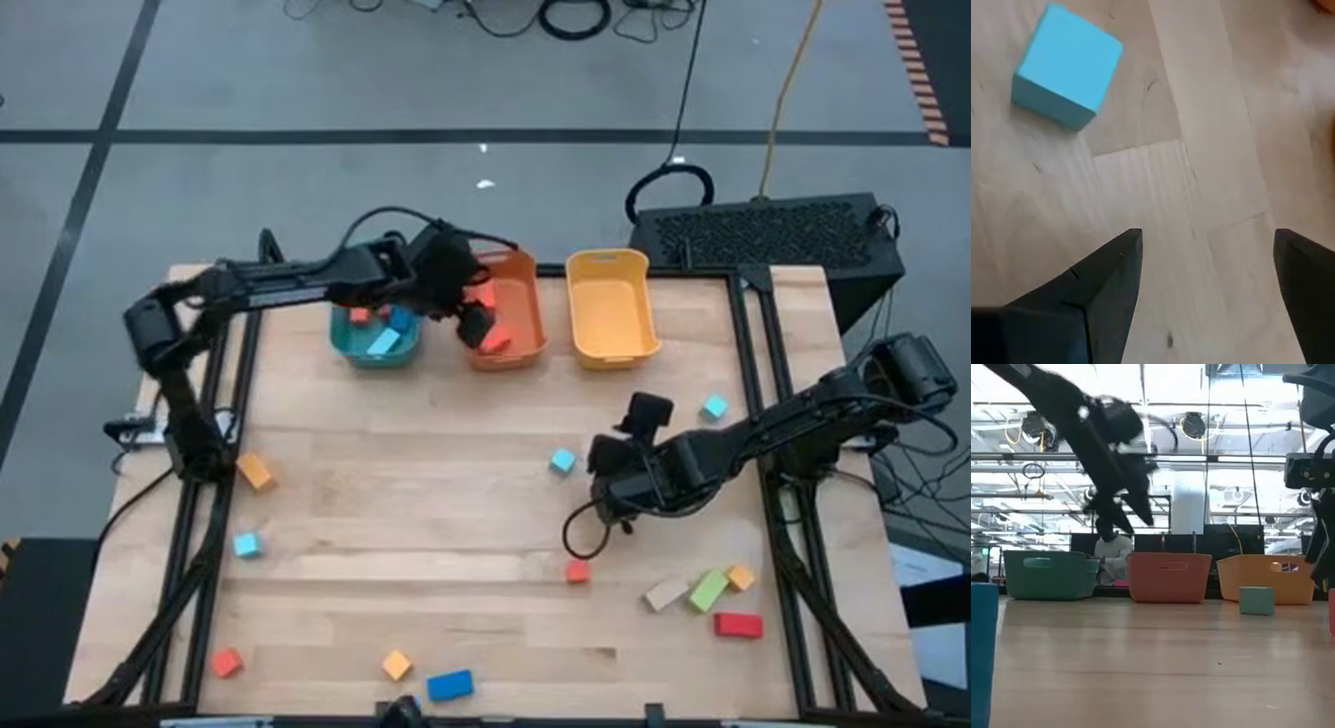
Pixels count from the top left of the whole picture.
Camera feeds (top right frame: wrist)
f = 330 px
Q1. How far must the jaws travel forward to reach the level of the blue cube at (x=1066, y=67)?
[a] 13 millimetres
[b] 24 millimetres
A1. b

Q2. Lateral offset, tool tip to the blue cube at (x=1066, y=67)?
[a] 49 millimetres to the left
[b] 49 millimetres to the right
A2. a

